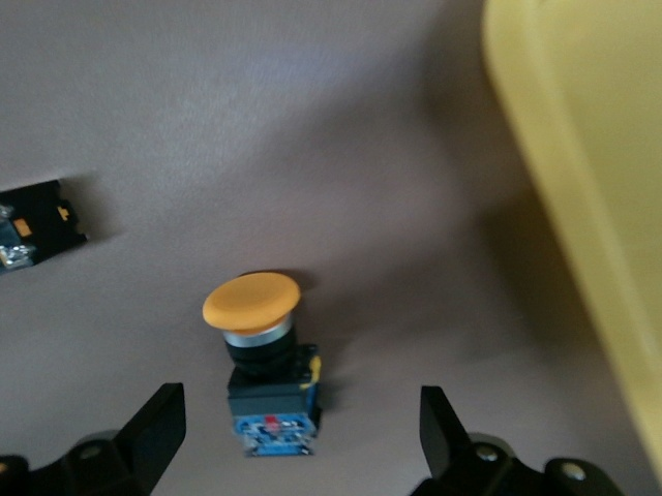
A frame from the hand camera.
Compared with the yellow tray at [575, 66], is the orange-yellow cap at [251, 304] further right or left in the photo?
Left.

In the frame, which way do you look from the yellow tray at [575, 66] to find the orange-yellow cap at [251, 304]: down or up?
Down.

